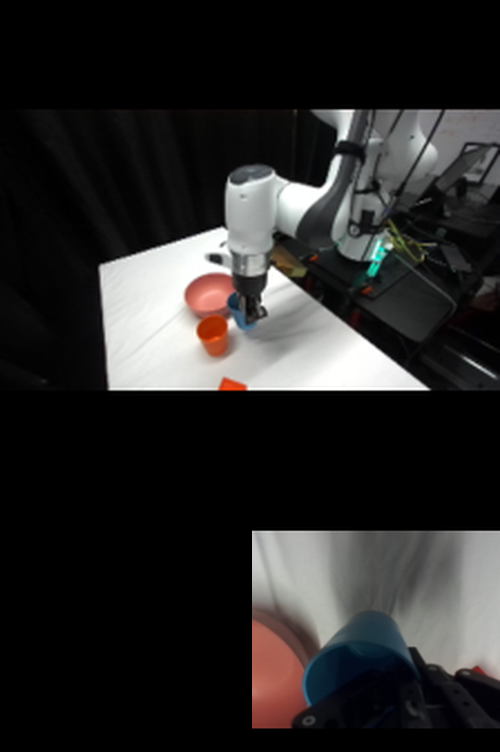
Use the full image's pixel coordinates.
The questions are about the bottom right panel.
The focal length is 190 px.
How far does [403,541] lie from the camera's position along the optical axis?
0.209 metres

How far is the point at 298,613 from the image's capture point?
0.235 meters

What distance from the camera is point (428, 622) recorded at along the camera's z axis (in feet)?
0.784

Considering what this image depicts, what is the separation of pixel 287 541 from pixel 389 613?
0.457 ft

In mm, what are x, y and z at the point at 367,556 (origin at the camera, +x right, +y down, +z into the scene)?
(-10, -80, 214)

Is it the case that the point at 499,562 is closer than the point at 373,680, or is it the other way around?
the point at 373,680

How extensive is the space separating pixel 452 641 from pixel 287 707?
23.6 cm

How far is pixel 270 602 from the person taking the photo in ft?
0.756

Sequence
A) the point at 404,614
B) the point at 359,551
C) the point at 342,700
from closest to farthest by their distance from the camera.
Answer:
the point at 342,700 < the point at 359,551 < the point at 404,614

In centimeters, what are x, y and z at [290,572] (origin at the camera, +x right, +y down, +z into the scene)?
(-9.8, -6.4, 21.9)

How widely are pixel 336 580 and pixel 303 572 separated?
3.8 centimetres

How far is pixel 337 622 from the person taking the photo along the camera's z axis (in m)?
0.239

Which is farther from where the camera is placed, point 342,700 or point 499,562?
point 499,562

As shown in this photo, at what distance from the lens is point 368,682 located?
105 mm

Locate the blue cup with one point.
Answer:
[359,656]

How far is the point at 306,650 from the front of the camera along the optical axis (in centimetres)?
25.2

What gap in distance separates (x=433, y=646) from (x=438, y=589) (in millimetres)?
73

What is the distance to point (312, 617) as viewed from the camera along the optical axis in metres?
0.237
